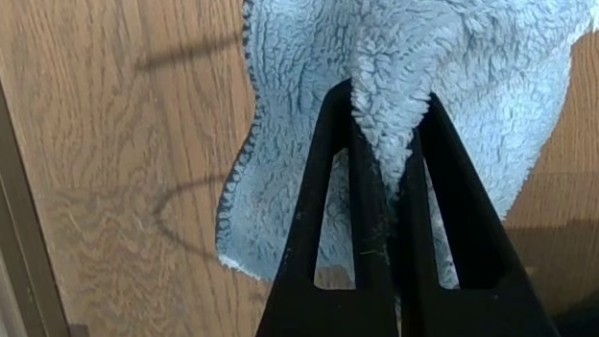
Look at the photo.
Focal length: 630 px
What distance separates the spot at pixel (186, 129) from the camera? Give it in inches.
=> 19.8
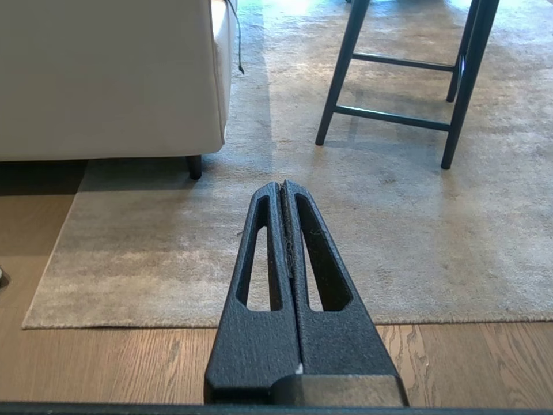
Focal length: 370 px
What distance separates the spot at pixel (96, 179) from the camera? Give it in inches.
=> 41.0
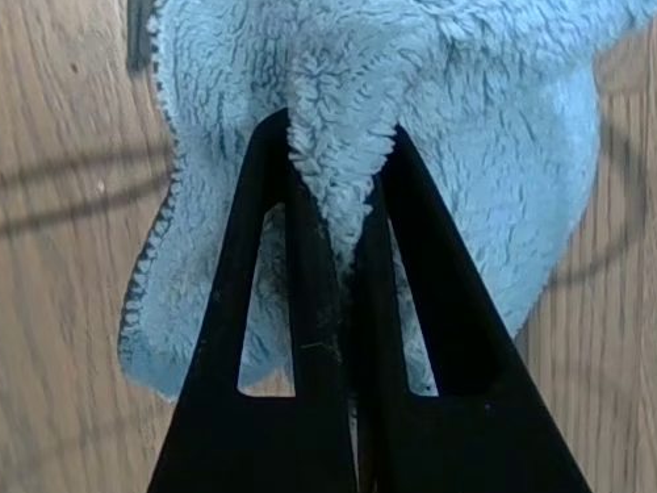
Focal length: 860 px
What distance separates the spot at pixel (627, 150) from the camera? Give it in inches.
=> 12.3
